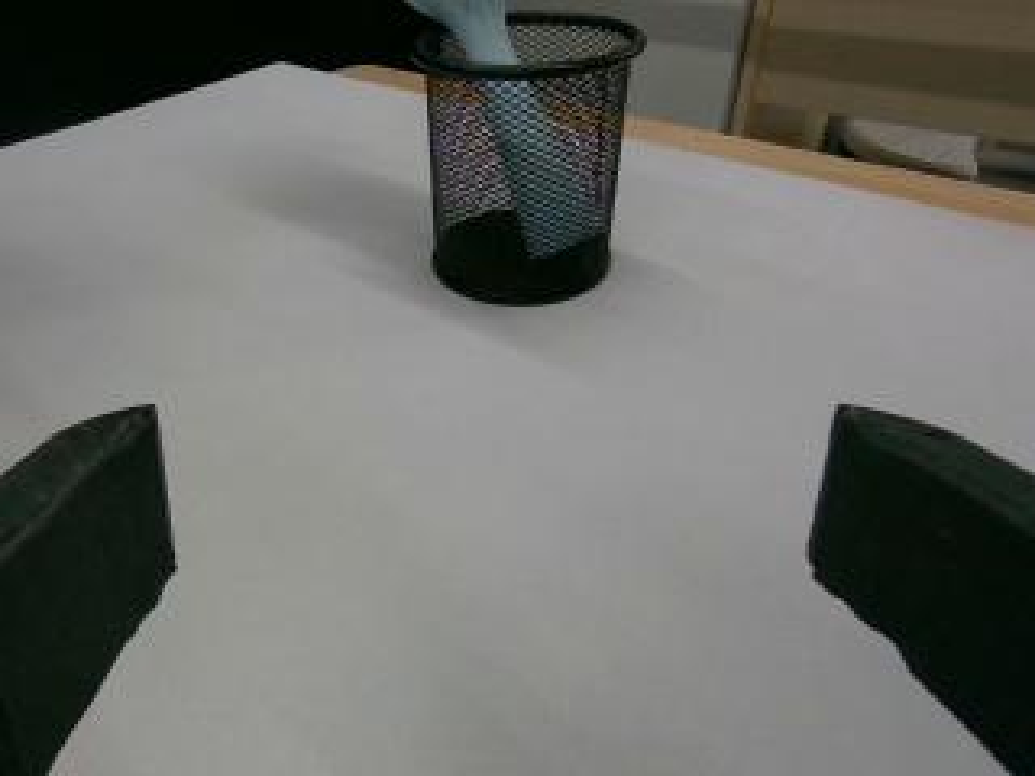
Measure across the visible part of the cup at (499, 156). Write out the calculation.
Actual size ≈ 7.6 cm
Edges: (431, 152), (619, 164)
Size in pixels = √((619 - 431)² + (164 - 152)²) = 188 px
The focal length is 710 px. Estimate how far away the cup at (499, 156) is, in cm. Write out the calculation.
Depth = focal length · actual size / size in pixels = 710 · 7.6 / 188 = 28.7 cm
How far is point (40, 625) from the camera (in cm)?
6.3
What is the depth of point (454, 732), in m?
0.162
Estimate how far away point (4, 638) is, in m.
0.059
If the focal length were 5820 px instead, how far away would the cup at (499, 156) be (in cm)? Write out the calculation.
Depth = focal length · actual size / size in pixels = 5820 · 7.6 / 188 = 235.3 cm
